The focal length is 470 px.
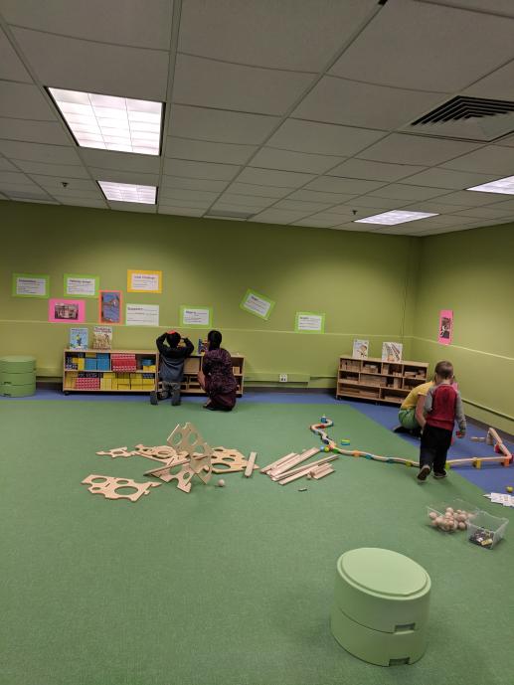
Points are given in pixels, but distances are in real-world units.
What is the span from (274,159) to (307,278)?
4.43 metres

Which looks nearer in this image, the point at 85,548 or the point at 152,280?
the point at 85,548

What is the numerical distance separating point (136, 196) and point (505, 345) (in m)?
5.31

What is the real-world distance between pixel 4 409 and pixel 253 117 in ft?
17.2

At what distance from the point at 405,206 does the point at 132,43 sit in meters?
4.11

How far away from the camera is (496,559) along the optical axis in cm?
338

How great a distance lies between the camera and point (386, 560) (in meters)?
2.60

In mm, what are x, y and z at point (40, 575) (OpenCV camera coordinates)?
(-1319, 1416, 2887)

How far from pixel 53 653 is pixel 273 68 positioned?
3052 millimetres

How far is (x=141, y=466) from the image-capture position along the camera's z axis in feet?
15.1

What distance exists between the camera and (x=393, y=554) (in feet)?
8.77

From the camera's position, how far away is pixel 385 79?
7.80 ft

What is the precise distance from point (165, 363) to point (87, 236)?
240cm

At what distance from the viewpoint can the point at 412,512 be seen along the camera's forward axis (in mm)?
4027

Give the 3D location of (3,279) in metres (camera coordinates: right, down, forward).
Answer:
(-3.95, -0.97, 7.38)

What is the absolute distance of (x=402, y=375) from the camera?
25.8ft

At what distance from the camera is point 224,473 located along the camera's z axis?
15.1 ft

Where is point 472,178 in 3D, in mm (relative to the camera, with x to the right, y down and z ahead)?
(1888, -1436, 4152)

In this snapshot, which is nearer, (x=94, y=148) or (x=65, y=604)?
(x=65, y=604)

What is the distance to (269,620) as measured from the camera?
8.57ft

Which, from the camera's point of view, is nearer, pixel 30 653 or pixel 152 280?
pixel 30 653

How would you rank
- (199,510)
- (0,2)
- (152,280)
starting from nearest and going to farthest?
1. (0,2)
2. (199,510)
3. (152,280)

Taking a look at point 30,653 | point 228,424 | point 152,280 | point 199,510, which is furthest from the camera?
point 152,280
